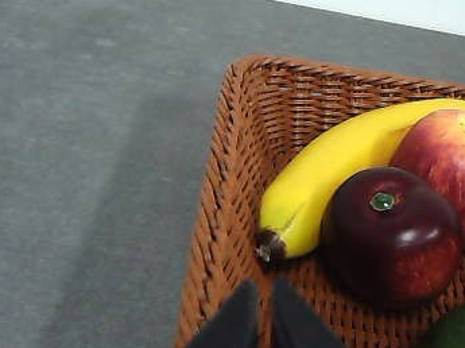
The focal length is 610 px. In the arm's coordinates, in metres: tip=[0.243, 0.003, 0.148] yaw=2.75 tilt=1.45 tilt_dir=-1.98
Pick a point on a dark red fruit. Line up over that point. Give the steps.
Dark red fruit: pixel (392, 236)
Where the gripper would land: below the image
Gap right in the image ≈ 0.064 m
Gap up in the image ≈ 0.120 m
Image right, in the arm's axes = (cos(yaw), sin(yaw)) = (cos(2.75), sin(2.75)) = (-0.924, 0.382)
Image up, in the arm's axes = (-sin(yaw), cos(yaw)) = (-0.382, -0.924)
Move = gap right × image right + gap up × image up = 0.064 × (-0.924, 0.382) + 0.120 × (-0.382, -0.924) = (-0.105, -0.086) m
Goal = tip + move = (0.243, 0.003) + (-0.105, -0.086) = (0.138, -0.083) m
Distance to move = √((-0.105)² + (-0.086)²) = 0.136 m
Lined up before moving (within 0.02 m)? 0.136 ≥ 0.02, so no
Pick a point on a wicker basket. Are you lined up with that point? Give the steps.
Wicker basket: pixel (228, 177)
Where the gripper would land: below the image
Gap right in the image ≈ -0.009 m
Gap up in the image ≈ 0.147 m
Image right, in the arm's axes = (cos(yaw), sin(yaw)) = (cos(2.75), sin(2.75)) = (-0.924, 0.382)
Image up, in the arm's axes = (-sin(yaw), cos(yaw)) = (-0.382, -0.924)
Move = gap right × image right + gap up × image up = -0.009 × (-0.924, 0.382) + 0.147 × (-0.382, -0.924) = (-0.048, -0.139) m
Goal = tip + move = (0.243, 0.003) + (-0.048, -0.139) = (0.195, -0.136) m
Distance to move = √((-0.048)² + (-0.139)²) = 0.147 m
Lined up (within 0.02 m)? 0.147 ≥ 0.02, so no
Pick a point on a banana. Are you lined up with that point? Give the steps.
Banana: pixel (344, 162)
Where the gripper would land: below the image
Gap right in the image ≈ 0.053 m
Gap up in the image ≈ 0.193 m
Image right, in the arm's axes = (cos(yaw), sin(yaw)) = (cos(2.75), sin(2.75)) = (-0.924, 0.382)
Image up, in the arm's axes = (-sin(yaw), cos(yaw)) = (-0.382, -0.924)
Move = gap right × image right + gap up × image up = 0.053 × (-0.924, 0.382) + 0.193 × (-0.382, -0.924) = (-0.123, -0.158) m
Goal = tip + move = (0.243, 0.003) + (-0.123, -0.158) = (0.120, -0.155) m
Distance to move = √((-0.123)² + (-0.158)²) = 0.200 m
Lined up (within 0.02 m)? 0.200 ≥ 0.02, so no
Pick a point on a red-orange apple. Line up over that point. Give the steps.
Red-orange apple: pixel (462, 170)
Where the gripper would land: below the image
Gap right in the image ≈ 0.110 m
Gap up in the image ≈ 0.179 m
Image right, in the arm's axes = (cos(yaw), sin(yaw)) = (cos(2.75), sin(2.75)) = (-0.924, 0.382)
Image up, in the arm's axes = (-sin(yaw), cos(yaw)) = (-0.382, -0.924)
Move = gap right × image right + gap up × image up = 0.110 × (-0.924, 0.382) + 0.179 × (-0.382, -0.924) = (-0.170, -0.123) m
Goal = tip + move = (0.243, 0.003) + (-0.170, -0.123) = (0.073, -0.120) m
Distance to move = √((-0.170)² + (-0.123)²) = 0.210 m
Lined up before moving (within 0.02 m)? 0.210 ≥ 0.02, so no
